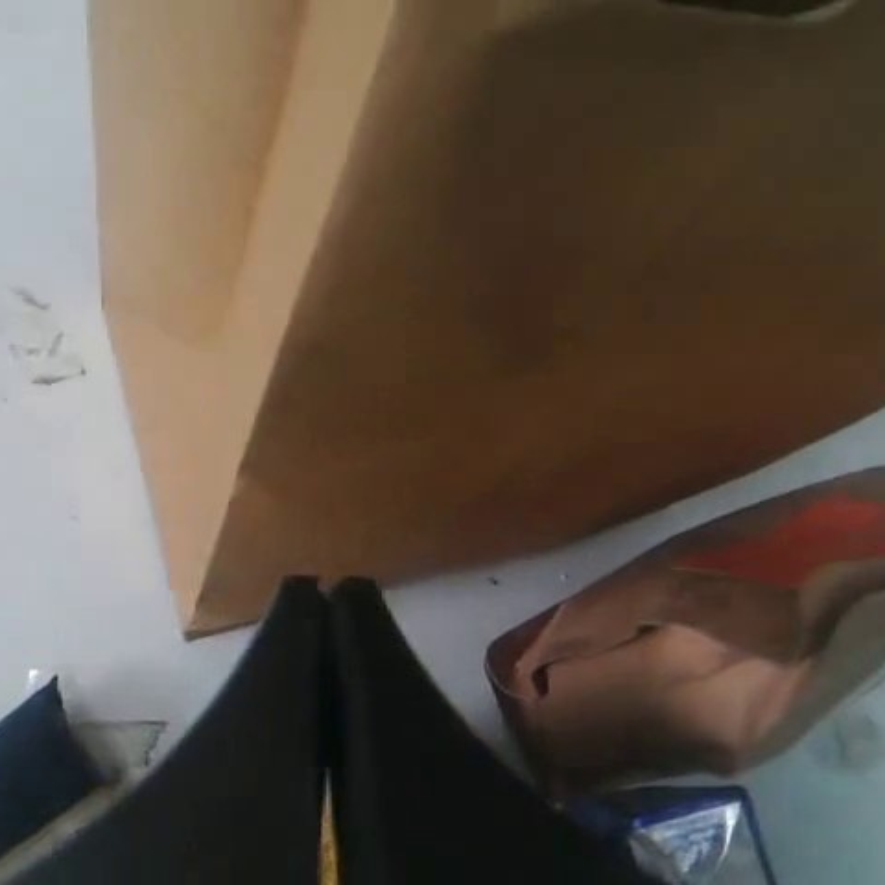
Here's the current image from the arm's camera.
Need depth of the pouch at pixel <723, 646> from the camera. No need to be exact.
0.22 meters
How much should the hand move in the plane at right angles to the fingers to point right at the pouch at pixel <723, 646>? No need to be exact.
0.10 meters right / 0.06 meters down
